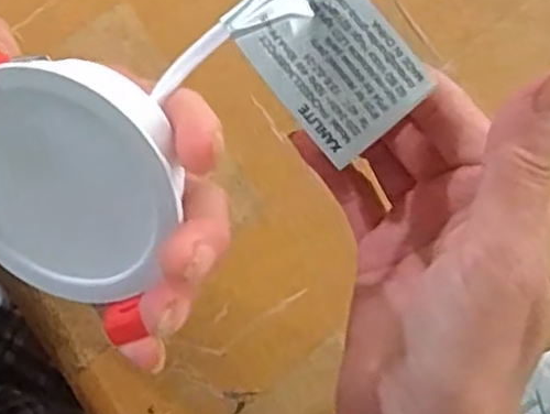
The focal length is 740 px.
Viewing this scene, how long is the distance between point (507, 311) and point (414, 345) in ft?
0.083

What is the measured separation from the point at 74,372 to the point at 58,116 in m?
0.178

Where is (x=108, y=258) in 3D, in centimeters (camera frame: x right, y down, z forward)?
(-4.6, 1.4, 20.2)

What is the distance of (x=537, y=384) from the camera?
35.3 cm

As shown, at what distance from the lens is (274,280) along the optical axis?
345mm

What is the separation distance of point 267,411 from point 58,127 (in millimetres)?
193

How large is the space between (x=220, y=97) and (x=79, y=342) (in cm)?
13.1

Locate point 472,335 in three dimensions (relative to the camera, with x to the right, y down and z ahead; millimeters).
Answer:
(49, 31, 204)

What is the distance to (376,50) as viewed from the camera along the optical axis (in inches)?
8.88

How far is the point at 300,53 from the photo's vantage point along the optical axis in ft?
0.732

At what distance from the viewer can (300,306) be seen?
34.7 centimetres

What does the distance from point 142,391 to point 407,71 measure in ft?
0.602

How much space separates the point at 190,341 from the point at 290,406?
50 millimetres

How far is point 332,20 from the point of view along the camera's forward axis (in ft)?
0.728

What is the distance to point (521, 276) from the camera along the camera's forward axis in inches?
8.05

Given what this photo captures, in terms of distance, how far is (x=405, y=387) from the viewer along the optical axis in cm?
21.2

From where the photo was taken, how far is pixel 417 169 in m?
0.260

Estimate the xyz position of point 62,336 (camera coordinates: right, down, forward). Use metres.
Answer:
(-0.095, 0.057, 0.326)
